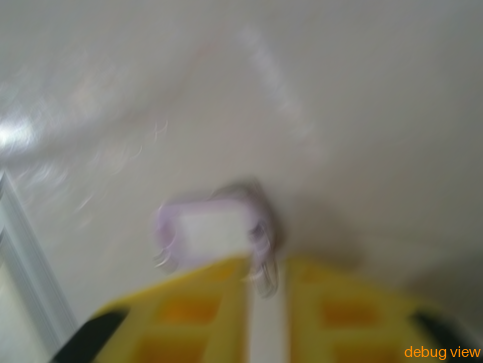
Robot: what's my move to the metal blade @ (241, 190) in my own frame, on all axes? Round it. Left 1 centimeter / up 1 centimeter / forward 2 centimeters.
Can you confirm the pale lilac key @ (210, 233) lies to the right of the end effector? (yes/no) No.
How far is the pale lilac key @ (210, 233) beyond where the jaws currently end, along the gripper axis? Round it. 2 centimeters.
